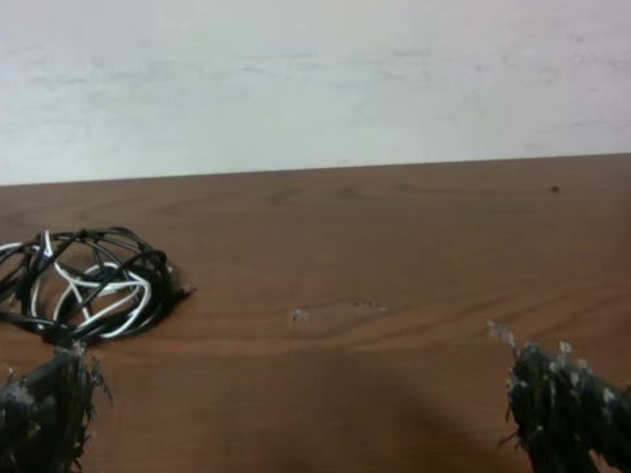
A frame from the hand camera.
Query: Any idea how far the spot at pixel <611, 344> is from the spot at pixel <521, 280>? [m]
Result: 0.086m
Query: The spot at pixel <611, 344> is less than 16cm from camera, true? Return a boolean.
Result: false
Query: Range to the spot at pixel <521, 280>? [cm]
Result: 39.8cm
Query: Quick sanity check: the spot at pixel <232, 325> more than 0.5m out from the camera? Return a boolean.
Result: false
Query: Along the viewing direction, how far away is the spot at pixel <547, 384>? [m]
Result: 0.083m
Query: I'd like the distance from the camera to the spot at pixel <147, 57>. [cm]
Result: 52.5cm
